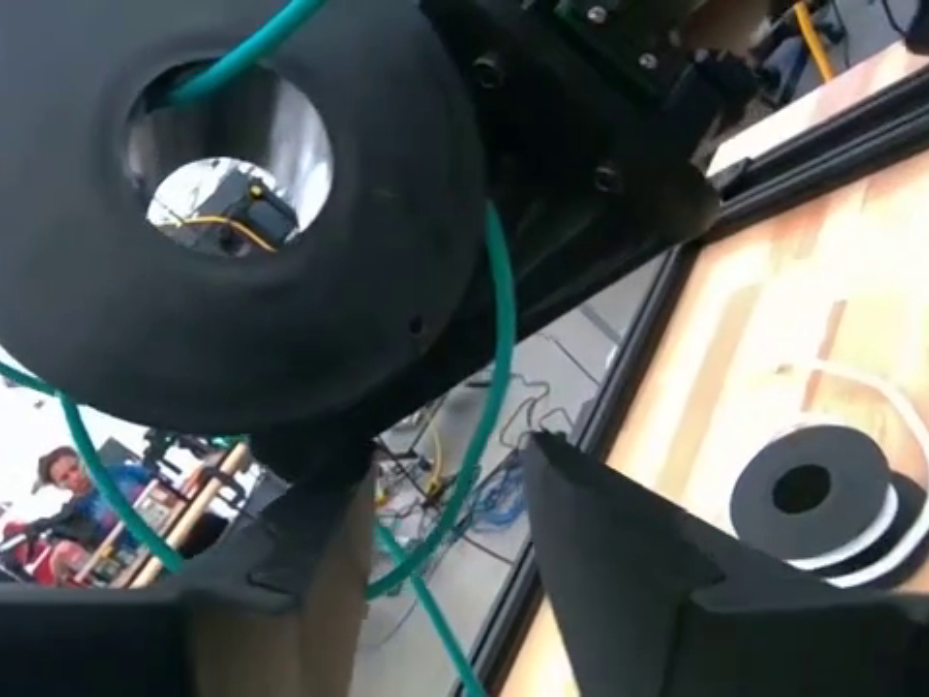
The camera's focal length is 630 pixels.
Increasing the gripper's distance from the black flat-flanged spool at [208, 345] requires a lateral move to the right.
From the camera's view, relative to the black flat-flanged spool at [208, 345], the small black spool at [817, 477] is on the right.
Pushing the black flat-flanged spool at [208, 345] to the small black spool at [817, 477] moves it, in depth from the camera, farther
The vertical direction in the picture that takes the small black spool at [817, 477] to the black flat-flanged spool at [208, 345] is up.
